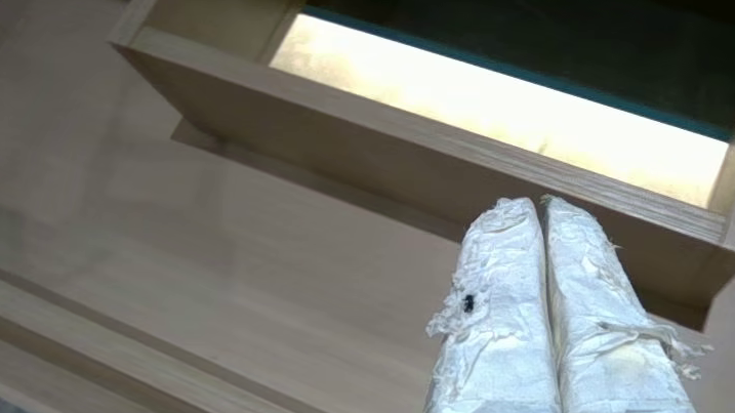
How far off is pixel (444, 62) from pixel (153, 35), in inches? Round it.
~9 in

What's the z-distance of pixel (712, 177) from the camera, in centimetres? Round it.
~48 cm

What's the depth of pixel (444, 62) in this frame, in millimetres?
~577 mm

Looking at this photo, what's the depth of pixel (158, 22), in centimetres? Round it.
~48 cm

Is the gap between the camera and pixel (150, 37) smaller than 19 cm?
No

